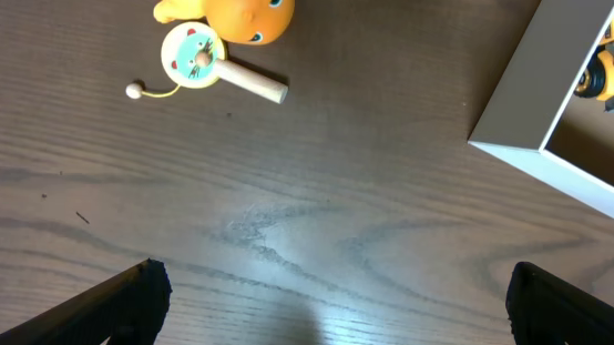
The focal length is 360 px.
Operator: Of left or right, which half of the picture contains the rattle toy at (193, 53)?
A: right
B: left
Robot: B: left
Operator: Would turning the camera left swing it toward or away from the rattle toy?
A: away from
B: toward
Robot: B: toward
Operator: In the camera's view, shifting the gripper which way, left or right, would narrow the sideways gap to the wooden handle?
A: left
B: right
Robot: A: left
